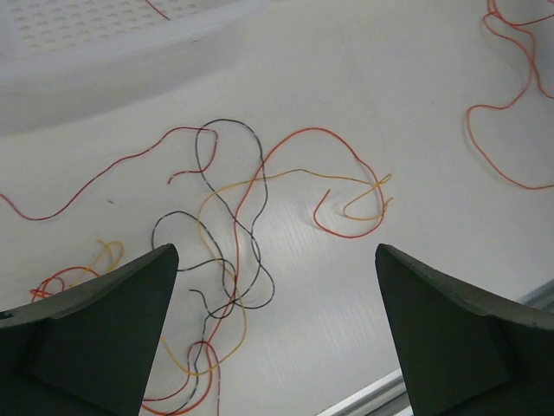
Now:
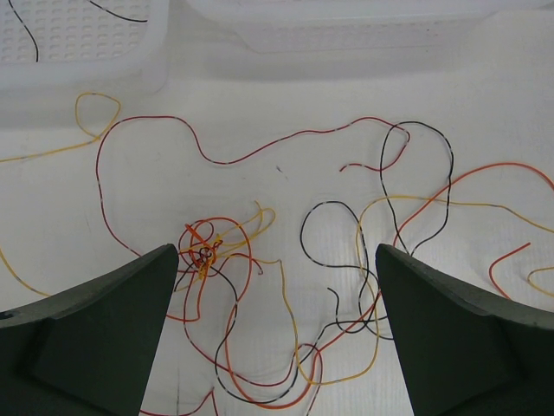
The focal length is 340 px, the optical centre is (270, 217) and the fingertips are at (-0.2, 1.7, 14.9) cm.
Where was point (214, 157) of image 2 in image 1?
[37, 214]
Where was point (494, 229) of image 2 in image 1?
[307, 186]
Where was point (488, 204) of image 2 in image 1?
[294, 169]
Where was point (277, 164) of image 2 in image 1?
[107, 198]
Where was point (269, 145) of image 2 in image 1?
[89, 183]
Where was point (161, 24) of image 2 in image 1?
out of view
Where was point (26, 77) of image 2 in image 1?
out of view
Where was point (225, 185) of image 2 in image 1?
[60, 237]
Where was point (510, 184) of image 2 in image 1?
[307, 146]
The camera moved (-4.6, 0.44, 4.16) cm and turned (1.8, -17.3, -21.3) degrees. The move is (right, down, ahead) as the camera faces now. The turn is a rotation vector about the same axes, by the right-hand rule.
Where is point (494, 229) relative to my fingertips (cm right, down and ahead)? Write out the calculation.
Same point in image 1: (307, 186)
Lens distortion: too large to triangulate
Estimated depth ~ 29.3 cm
Right of the camera ~ 19.9 cm
Down from the camera ~ 1.0 cm
From the fingertips = (right, down, depth) - fingertips = (19.9, 1.0, 29.3) - (-0.2, 1.7, 14.9) = (20.1, -0.7, 14.4) cm
If I closed now, would that point be between the fingertips? no
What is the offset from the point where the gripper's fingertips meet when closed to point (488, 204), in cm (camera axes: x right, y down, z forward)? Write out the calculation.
Same point in image 1: (294, 169)
Lens distortion: small
With the camera's turn undone = (294, 169) rotated by (-1.8, 17.3, 21.3) degrees = (416, 209)
Parallax in x = 416 - 488 = -72 px
Pixels from centre = 416 - 270 = 146 px
Depth = (focal length * move right - pixels from centre * move ahead) / parallax = (340 * (-4.6) - 146 * 4.16) / (-72) = (-1564 - 607.36) / (-72) = -2171.36 / (-72) = 30.2 cm
Right of the camera ~ 20.0 cm
Down from the camera ~ -1.3 cm
From the fingertips = (right, down, depth) - fingertips = (20.0, -1.3, 30.2) - (-0.2, 1.7, 14.9) = (20.2, -3.0, 15.3) cm
If I closed now, would that point be between the fingertips? no
